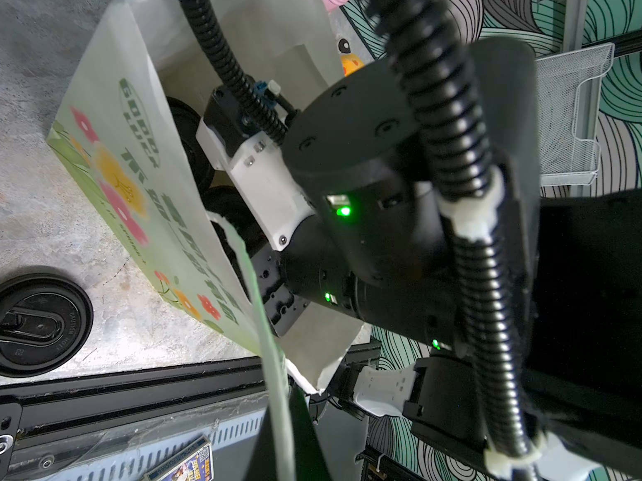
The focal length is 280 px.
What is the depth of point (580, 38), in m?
0.61
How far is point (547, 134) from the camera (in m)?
0.61
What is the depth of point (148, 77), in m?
0.10
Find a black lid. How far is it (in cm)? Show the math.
Location: (30, 324)
Edges: (18, 277), (42, 373)
Span in the image = √((42 − 18)² + (373 − 277)²) = 99 px
True span ≈ 8.7 cm
Distance from the camera = focal length × true span ÷ span in the image = 280 × 8.7 ÷ 99 = 24.6 cm
